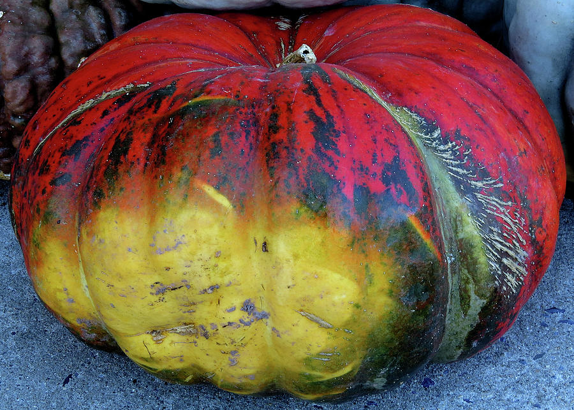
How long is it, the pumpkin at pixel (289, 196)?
0.361 m end to end.
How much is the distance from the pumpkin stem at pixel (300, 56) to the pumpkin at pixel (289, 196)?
Looks like 0.135 m.
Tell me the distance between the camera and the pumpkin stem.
Close to 0.629 m.
